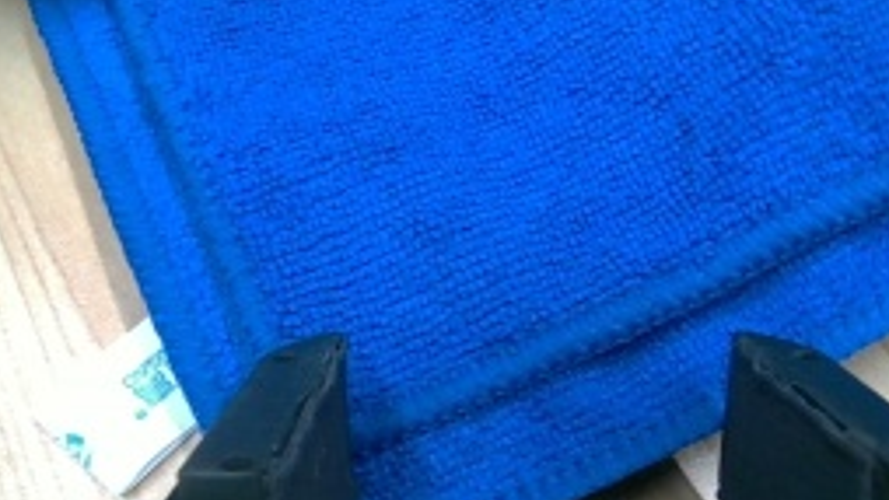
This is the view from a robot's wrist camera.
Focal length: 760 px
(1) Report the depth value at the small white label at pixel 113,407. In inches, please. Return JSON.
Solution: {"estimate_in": 4.6}
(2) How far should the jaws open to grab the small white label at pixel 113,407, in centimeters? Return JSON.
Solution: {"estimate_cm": 1.8}
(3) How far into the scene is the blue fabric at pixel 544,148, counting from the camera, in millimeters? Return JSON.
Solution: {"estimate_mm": 126}
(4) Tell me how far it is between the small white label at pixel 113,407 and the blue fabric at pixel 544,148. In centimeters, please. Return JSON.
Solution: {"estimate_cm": 7.9}
